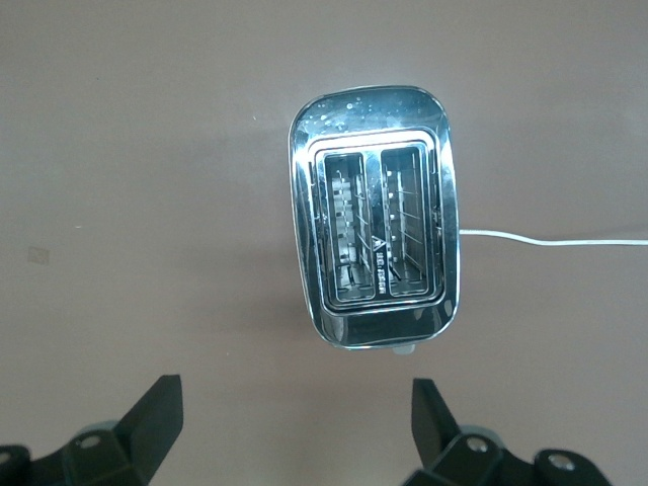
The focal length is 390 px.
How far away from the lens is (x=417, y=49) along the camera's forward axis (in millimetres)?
519

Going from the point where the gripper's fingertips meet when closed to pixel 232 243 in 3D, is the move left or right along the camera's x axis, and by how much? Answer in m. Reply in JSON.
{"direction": "left", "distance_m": 0.122}

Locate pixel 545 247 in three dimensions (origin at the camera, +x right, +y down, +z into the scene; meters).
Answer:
(0.315, 0.004, 0.561)

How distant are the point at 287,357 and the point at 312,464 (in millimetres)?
179

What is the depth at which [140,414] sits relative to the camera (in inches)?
4.78

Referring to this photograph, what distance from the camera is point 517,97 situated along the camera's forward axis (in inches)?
20.88

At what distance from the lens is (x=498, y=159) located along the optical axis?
21.35 inches

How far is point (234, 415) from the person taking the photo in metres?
0.588

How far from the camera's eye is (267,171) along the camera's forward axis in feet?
1.766

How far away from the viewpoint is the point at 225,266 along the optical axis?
55.6 cm

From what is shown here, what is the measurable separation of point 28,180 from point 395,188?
495mm

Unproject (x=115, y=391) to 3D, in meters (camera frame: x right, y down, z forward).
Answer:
(-0.313, 0.218, 0.578)

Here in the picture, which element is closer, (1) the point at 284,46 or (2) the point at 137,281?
(1) the point at 284,46

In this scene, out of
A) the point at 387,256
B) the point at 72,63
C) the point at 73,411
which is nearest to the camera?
the point at 387,256

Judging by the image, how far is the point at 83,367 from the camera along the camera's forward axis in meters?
0.571

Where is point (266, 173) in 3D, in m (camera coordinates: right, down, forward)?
(-0.082, -0.098, 0.539)

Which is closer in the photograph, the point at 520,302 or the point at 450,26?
the point at 450,26

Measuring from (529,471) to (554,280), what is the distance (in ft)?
1.791

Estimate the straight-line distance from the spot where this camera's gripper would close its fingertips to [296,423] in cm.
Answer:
48.0

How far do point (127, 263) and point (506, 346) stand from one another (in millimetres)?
566

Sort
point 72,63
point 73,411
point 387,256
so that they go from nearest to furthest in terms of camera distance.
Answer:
point 387,256 < point 72,63 < point 73,411

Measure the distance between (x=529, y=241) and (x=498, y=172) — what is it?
0.358 feet

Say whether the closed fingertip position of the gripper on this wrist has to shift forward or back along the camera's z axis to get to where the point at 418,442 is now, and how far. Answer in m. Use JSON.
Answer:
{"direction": "back", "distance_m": 0.025}

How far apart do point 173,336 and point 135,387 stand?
100 millimetres

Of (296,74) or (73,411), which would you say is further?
(73,411)

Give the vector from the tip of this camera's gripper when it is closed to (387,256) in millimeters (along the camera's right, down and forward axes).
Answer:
(69, -48, 210)

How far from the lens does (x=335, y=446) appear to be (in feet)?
1.968
